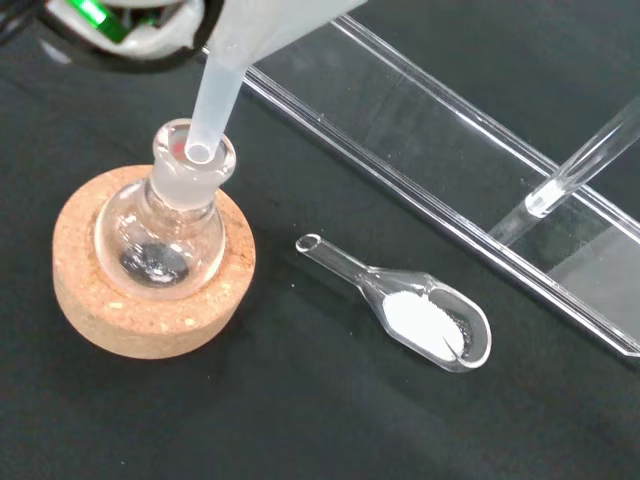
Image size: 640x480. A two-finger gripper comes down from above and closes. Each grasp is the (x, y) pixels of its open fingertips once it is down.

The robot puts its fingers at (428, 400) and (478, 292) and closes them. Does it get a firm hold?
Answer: Yes

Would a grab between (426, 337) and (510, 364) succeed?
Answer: No

